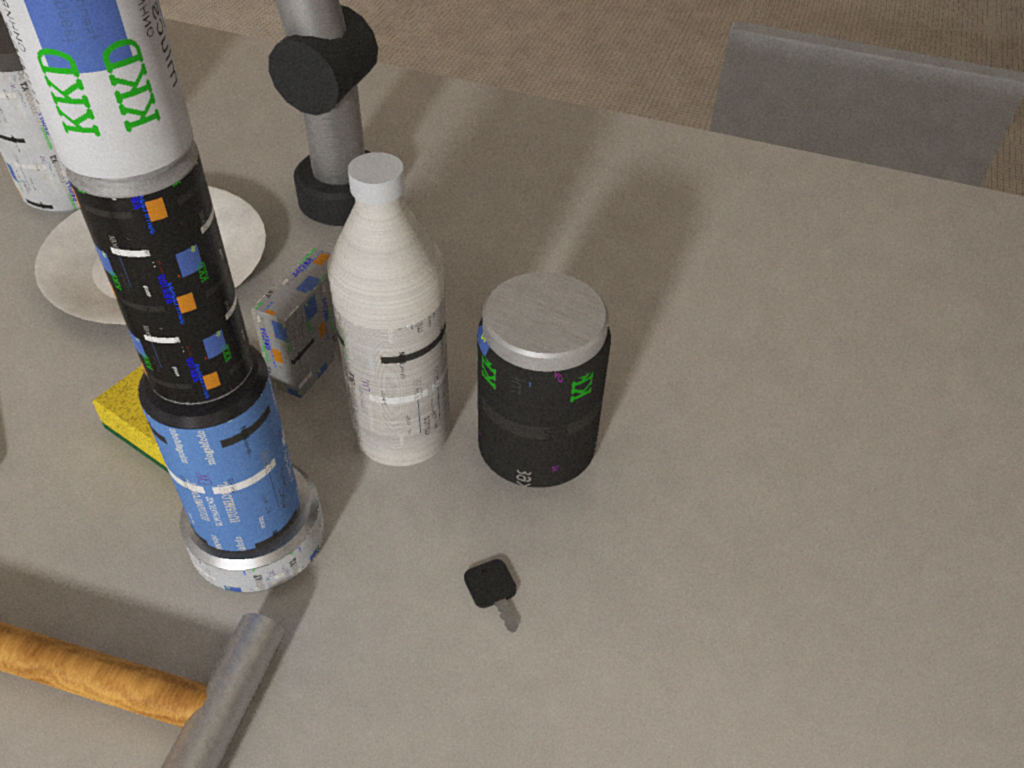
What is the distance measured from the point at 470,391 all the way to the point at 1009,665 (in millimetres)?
391

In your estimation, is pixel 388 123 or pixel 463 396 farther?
pixel 388 123

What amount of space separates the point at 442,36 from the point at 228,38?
1679 mm

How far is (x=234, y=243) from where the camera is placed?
0.782 metres

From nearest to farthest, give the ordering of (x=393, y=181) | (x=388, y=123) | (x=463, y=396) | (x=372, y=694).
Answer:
(x=393, y=181) < (x=372, y=694) < (x=463, y=396) < (x=388, y=123)

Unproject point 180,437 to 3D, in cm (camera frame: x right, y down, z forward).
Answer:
(-16.8, 2.7, 46.4)

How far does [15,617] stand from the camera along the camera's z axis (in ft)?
1.813

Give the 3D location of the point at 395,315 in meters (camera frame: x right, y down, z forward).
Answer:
(-0.068, -0.040, 0.533)

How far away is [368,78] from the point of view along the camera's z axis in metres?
0.992

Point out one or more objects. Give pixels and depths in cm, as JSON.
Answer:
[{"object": "can", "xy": [228, 461], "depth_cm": 48.2}]

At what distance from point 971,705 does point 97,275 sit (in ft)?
2.319

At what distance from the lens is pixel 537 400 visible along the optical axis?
1.819ft

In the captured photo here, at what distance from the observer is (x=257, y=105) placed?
37.39 inches

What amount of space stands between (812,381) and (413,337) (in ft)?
1.072

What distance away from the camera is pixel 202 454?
0.474 meters

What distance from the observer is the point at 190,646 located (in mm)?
543

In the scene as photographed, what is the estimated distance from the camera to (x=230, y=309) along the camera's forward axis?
1.439ft

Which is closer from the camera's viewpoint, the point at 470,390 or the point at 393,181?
the point at 393,181
